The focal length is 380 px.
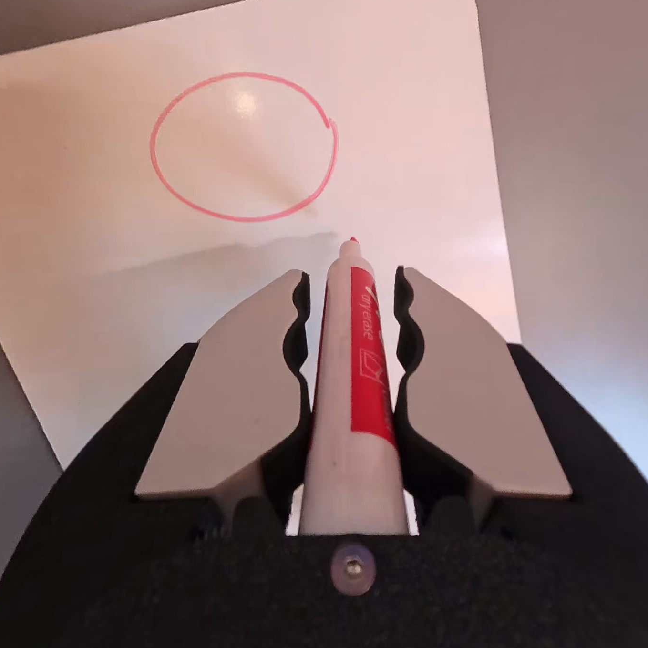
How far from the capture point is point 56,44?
0.15m

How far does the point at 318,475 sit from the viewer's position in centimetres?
6.8

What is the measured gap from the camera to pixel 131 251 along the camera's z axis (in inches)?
6.71

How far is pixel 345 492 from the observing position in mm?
64

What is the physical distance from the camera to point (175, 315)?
17.9 cm

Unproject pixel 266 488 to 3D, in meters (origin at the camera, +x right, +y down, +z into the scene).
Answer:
(-0.010, 0.029, 0.072)

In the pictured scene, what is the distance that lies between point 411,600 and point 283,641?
0.61 inches

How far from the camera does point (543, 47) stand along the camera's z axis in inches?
5.83

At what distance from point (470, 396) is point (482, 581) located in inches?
1.40

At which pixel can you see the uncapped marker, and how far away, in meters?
(354, 376), 0.082 meters

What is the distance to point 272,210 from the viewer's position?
0.17m

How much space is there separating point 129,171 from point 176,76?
42mm

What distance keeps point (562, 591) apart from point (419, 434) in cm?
2.9

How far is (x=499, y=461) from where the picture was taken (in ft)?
0.22

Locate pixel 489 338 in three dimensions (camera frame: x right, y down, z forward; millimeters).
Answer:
(41, 3, 92)
